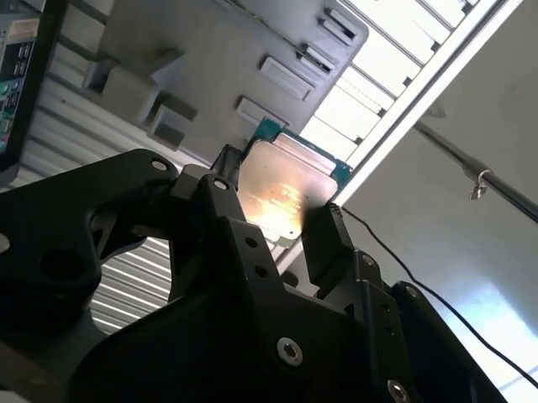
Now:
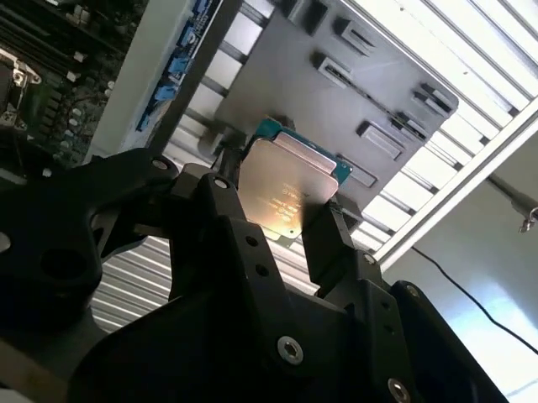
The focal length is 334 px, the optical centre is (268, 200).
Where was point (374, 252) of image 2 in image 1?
hidden
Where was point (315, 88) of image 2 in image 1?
[204, 14]
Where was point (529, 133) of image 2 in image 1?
[454, 70]
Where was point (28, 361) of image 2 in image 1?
on the gripper
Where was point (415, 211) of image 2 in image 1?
hidden
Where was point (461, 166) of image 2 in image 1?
[385, 112]
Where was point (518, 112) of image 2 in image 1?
[439, 45]
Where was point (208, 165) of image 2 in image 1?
[102, 110]
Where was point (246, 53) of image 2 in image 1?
out of view
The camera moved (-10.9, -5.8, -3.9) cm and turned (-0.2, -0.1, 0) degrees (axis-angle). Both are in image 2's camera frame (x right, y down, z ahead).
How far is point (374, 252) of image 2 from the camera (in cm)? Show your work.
Match in image 1: hidden, so can't triangulate
Estimated depth ~ 47.7 cm
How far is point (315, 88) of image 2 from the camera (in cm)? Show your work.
Match in image 1: (204, 14)
Lens distortion: small
Without the rotation = (204, 14) rotated by (0.2, 0.1, 0) degrees = (204, 13)
Parallax in x = 204 - 315 = -111 px
Pixels from centre = 204 - 268 = -64 px
Depth = (focal length * move right - pixels from centre * move ahead) / parallax = (334 * (-10.9) - (-64) * (-3.9)) / (-111) = (-3640.6 - 249.6) / (-111) = -3890.2 / (-111) = 35.0 cm
